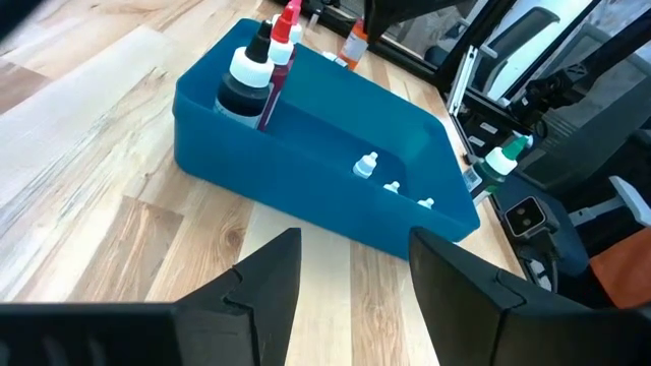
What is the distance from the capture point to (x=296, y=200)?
0.262 metres

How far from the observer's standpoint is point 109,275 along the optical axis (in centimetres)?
18.2

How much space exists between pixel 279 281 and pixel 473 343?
44 millimetres

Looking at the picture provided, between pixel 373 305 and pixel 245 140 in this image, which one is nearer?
pixel 245 140

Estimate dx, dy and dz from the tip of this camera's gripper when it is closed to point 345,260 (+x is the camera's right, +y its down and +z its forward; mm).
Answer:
(4, 42, 160)

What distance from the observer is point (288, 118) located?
37.6 centimetres

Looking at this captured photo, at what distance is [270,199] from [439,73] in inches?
24.12

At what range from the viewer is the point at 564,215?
140.5 cm

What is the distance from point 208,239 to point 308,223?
0.086 m

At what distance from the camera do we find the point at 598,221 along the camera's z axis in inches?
53.99

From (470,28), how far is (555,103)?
28.1cm

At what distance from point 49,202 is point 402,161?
0.354 m

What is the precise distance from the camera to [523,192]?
1391mm

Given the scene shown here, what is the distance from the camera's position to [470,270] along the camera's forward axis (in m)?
0.072

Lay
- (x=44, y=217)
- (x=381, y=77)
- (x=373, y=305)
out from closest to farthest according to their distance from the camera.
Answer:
(x=44, y=217) < (x=373, y=305) < (x=381, y=77)

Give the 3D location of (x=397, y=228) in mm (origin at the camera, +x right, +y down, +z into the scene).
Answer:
(57, 35, 271)

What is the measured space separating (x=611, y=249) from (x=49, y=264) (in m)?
2.074

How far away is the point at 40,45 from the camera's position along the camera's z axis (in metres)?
0.274

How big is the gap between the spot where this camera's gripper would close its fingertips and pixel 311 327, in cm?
13.2

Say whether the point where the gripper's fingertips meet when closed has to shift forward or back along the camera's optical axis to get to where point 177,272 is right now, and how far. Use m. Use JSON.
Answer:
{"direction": "forward", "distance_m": 0.091}

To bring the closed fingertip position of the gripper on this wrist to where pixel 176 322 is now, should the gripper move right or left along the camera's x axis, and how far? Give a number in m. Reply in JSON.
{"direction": "left", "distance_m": 0.027}

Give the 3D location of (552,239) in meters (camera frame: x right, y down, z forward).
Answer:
(0.262, 0.062, 0.380)

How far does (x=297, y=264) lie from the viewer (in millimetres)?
97

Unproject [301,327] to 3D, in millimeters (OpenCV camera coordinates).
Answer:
(-17, 92, 214)

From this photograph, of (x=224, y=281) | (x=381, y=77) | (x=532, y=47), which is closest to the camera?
(x=224, y=281)

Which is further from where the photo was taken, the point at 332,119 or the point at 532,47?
the point at 532,47

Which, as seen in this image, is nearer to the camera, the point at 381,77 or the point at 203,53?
the point at 203,53
